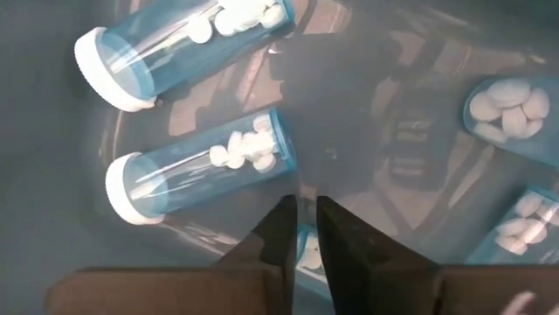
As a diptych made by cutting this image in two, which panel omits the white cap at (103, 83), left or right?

right

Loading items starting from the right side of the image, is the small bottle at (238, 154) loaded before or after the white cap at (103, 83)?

before

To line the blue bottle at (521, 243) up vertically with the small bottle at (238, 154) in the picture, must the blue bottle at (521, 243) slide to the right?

no

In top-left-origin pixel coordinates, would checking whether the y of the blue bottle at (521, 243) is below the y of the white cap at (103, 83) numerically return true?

no

